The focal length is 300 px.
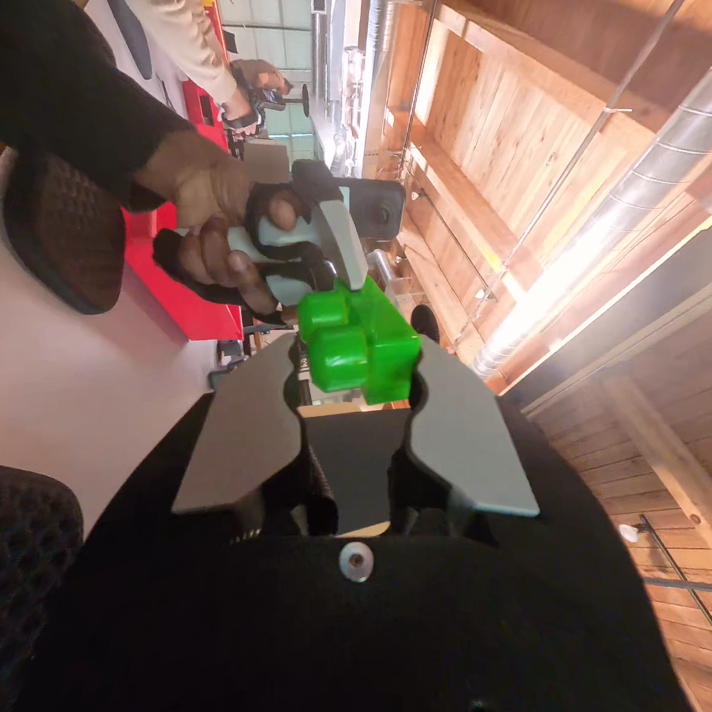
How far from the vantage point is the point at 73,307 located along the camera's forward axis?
28.7 cm

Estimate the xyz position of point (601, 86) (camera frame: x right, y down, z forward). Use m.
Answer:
(1.685, -1.850, 2.048)

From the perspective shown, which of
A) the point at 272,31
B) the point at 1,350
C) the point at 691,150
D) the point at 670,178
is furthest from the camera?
the point at 272,31

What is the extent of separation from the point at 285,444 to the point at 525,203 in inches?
145.71

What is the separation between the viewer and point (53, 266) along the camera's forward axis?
251mm

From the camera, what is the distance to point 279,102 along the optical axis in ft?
3.195

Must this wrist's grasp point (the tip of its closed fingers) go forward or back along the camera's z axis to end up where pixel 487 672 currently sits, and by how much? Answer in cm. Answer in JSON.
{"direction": "back", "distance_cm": 10.6}

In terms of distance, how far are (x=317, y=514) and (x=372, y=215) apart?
23.7 centimetres

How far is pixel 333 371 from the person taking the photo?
0.372 feet

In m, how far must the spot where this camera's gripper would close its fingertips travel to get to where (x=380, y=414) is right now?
0.766

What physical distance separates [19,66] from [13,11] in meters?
0.025

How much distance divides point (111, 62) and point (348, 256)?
0.752 feet

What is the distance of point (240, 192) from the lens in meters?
0.200

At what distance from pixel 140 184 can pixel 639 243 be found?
2.836 metres

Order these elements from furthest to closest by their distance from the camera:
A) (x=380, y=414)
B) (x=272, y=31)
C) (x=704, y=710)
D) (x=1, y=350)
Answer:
(x=272, y=31) → (x=704, y=710) → (x=380, y=414) → (x=1, y=350)

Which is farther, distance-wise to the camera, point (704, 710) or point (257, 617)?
point (704, 710)

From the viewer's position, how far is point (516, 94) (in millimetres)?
2876

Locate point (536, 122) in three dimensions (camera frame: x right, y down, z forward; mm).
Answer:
(1642, -2126, 2725)

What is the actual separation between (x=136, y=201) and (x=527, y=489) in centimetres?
30.6

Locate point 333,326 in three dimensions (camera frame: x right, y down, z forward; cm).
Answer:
(-0.9, -1.2, 12.0)

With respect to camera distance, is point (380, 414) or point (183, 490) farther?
point (380, 414)

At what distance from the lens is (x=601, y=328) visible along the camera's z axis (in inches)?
67.23

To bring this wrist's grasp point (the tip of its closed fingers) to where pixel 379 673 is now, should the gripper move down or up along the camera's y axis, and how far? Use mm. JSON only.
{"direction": "down", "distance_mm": 50}

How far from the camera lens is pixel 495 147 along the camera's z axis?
3228 millimetres

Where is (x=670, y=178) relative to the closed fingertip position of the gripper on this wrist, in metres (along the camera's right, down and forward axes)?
(1.409, -0.786, 1.193)

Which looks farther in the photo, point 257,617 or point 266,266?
point 266,266

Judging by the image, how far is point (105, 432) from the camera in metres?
0.305
